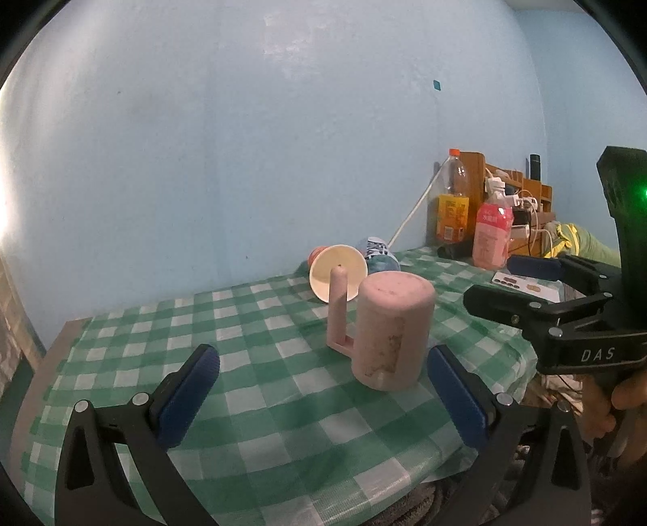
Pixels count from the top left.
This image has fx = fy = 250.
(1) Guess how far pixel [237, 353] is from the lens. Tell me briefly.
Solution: In this image, the depth of pixel [237, 353] is roughly 264 millimetres.
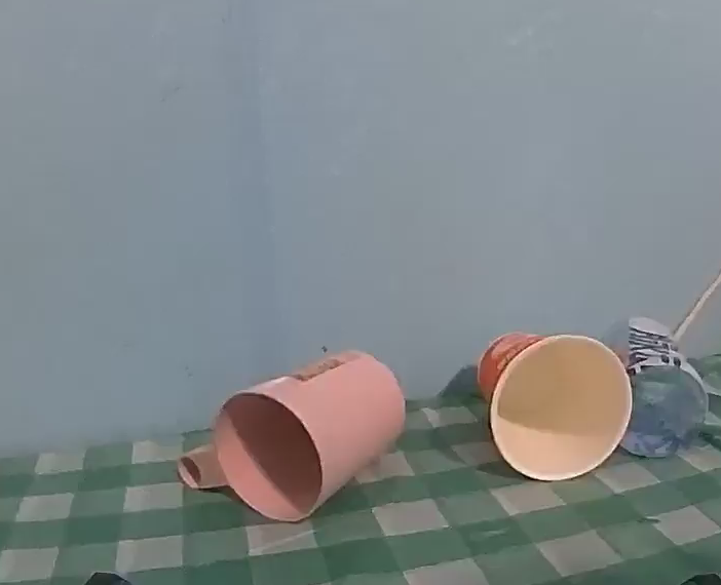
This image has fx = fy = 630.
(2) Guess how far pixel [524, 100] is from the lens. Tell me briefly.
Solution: In this image, the depth of pixel [524, 100] is roughly 457 millimetres.
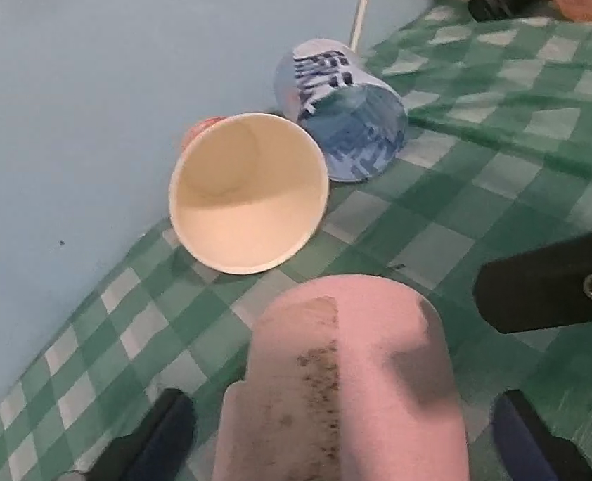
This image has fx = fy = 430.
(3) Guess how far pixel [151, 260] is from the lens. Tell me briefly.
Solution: In this image, the depth of pixel [151, 260] is roughly 313 millimetres.
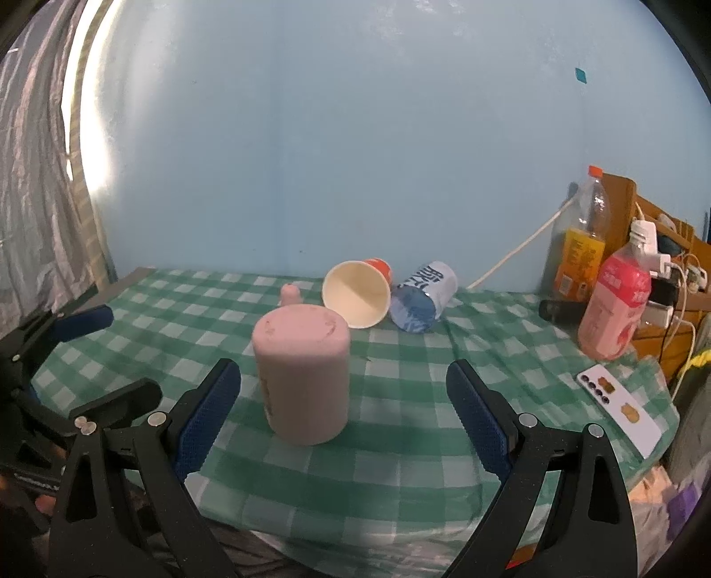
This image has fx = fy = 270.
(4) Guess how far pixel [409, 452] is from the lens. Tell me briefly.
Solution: In this image, the depth of pixel [409, 452] is roughly 187 millimetres.
